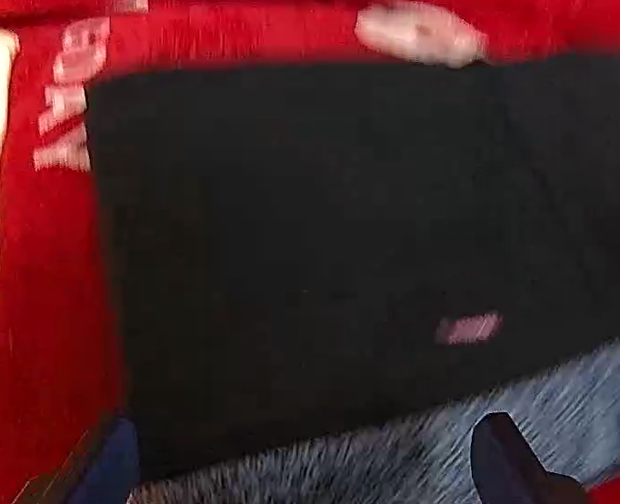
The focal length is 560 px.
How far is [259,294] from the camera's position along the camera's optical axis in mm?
163

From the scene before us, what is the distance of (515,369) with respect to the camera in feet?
0.523

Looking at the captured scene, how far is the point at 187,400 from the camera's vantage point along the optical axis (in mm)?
140

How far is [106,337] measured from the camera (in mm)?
203

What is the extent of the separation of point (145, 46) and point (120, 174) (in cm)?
16.4

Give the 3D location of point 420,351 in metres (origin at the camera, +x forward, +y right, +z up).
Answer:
(0.159, 0.032, -0.029)

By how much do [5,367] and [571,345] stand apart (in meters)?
0.203

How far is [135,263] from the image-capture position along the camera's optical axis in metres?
0.163

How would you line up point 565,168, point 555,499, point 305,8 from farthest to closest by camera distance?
1. point 305,8
2. point 565,168
3. point 555,499

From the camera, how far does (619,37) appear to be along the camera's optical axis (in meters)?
0.409

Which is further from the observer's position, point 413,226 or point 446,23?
point 446,23

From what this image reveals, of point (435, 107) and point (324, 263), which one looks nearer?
point (324, 263)

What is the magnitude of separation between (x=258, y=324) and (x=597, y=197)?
15.2cm

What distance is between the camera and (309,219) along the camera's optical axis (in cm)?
18.2

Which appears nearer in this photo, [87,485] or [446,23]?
[87,485]

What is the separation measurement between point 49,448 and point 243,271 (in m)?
0.096

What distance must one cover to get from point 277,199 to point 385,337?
2.30 inches

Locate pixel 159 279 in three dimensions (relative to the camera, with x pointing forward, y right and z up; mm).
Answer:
(161, -44, -8)

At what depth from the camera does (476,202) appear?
7.79 inches

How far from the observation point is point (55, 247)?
22.2cm

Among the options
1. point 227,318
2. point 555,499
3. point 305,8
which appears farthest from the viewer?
point 305,8

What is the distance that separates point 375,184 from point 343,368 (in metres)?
0.072

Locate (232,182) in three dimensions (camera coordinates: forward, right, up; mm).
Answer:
(187, -26, 24)
